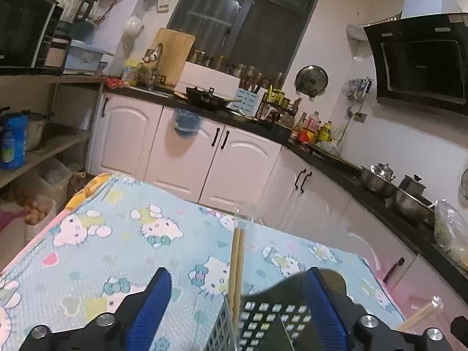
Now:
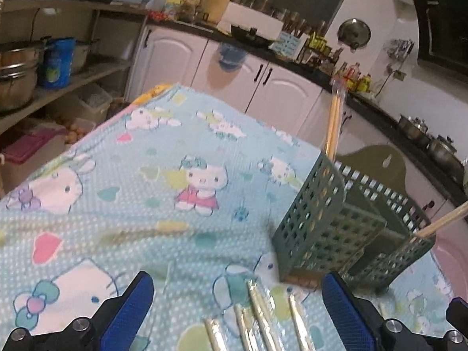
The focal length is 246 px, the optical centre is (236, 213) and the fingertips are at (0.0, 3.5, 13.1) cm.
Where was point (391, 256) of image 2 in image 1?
out of view
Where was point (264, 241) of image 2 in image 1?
out of view
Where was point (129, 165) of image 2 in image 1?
[52, 296]
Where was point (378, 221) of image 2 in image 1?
out of view
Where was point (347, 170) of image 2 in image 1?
[265, 306]
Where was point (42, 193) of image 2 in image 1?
out of view
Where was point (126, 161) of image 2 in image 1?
[50, 291]
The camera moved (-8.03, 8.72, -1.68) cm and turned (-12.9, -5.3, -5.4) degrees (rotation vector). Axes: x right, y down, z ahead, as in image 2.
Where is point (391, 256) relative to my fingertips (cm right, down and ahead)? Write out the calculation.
Same point in image 1: out of view, so can't triangulate
Estimated depth ≈ 24.0 cm
Right of the camera ≈ 18.0 cm
Down from the camera ≈ 5.0 cm
Offset = (right, down, depth) − fingertips = (18.0, 5.0, 24.0) − (0.0, 3.5, 13.1) = (18.0, 1.5, 10.9) cm
Is that point where the fingertips would close? no
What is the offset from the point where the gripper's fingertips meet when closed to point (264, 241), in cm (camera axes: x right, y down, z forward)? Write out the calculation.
Same point in image 1: out of view, so can't triangulate
Estimated depth ≈ 27.9 cm
Right of the camera = (x − centre x) × depth ÷ focal length = (264 − 236) × 27.9 ÷ 246 = 3.2 cm
Down from the camera = (y − centre y) × depth ÷ focal length = (241 − 213) × 27.9 ÷ 246 = 3.2 cm
Offset = (right, down, depth) − fingertips = (3.2, 3.2, 27.9) − (0.0, 3.5, 13.1) = (3.2, -0.3, 14.8) cm
Is that point where the fingertips would close? no
